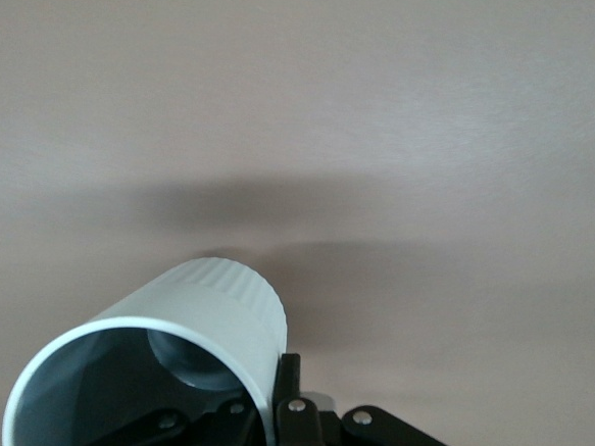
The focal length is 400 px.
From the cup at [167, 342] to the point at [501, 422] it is 21.4 centimetres.
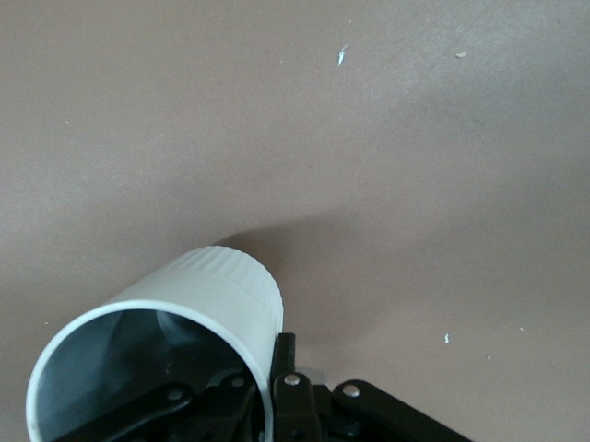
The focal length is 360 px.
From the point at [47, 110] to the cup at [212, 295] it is 16.9 centimetres.
